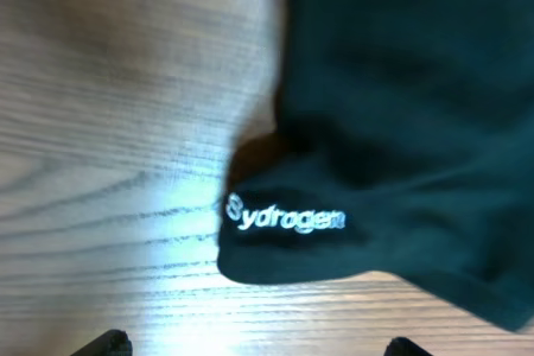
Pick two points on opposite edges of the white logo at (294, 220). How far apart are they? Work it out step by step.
Actual size ≈ 4.6 cm
Edge pixels: (226, 210), (340, 228)
Size in pixels = √((340 − 226)² + (228 − 210)²) = 115 px
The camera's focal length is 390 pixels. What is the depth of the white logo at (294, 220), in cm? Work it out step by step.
Depth = focal length × actual size / size in pixels = 390 × 4.6 / 115 = 15.6 cm
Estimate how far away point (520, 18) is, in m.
0.117
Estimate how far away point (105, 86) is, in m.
0.124
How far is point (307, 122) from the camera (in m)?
0.130
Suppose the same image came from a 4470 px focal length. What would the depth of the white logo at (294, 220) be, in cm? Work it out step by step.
Depth = focal length × actual size / size in pixels = 4470 × 4.6 / 115 = 178.8 cm
